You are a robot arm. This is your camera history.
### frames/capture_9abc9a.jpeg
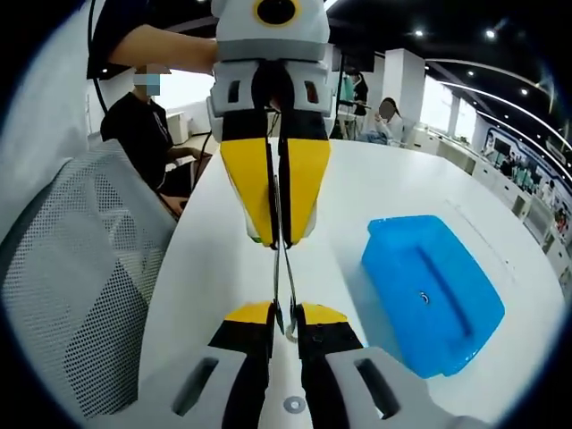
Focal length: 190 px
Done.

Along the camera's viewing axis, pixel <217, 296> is 6 inches out.
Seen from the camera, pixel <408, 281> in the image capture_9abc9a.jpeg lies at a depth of 5 inches.
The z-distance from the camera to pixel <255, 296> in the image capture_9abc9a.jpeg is 6 inches.
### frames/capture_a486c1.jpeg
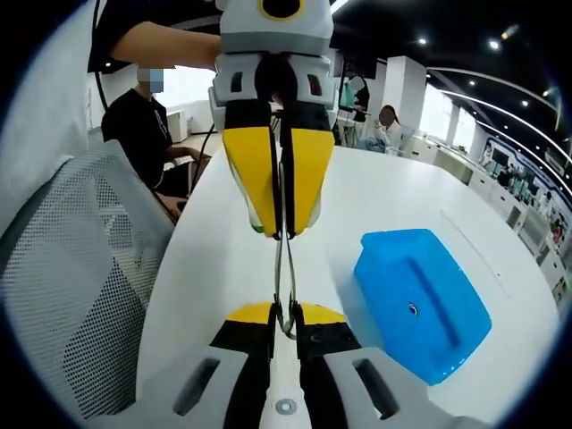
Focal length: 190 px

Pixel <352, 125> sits 79 inches from the camera.
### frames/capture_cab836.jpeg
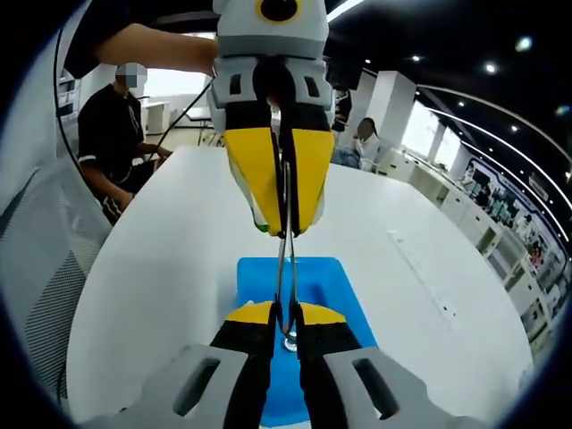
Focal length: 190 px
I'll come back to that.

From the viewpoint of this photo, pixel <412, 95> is 114 inches away.
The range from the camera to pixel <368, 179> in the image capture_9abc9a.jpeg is 15 inches.
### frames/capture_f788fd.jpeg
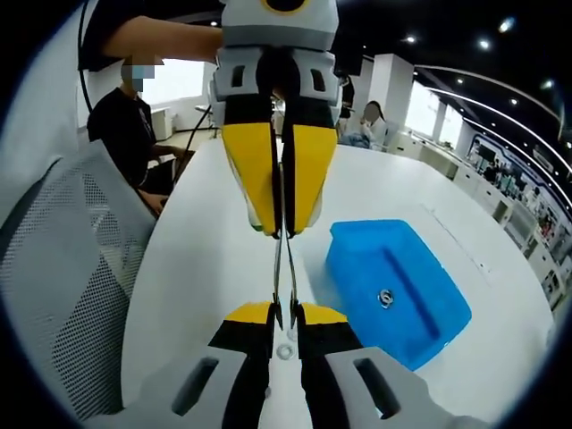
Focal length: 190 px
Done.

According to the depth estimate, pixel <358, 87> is 134 inches from the camera.
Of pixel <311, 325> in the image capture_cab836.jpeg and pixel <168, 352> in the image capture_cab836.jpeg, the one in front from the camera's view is pixel <311, 325> in the image capture_cab836.jpeg.
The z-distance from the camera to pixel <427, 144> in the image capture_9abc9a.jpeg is 93 inches.
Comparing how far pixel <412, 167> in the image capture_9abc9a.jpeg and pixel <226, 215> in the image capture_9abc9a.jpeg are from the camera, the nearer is pixel <226, 215> in the image capture_9abc9a.jpeg.
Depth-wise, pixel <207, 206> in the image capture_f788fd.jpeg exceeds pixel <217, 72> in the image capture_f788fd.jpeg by 8 inches.
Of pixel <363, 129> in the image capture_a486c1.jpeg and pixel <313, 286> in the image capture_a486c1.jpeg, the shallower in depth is pixel <313, 286> in the image capture_a486c1.jpeg.
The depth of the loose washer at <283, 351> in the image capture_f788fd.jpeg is 5 inches.
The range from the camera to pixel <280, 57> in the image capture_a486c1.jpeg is 4 inches.
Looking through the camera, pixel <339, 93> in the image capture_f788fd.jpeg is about 3 inches away.
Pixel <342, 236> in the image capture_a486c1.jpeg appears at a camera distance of 10 inches.
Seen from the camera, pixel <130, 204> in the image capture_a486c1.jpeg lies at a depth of 7 inches.
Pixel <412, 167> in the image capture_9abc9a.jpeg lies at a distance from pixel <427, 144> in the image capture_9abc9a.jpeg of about 113 inches.
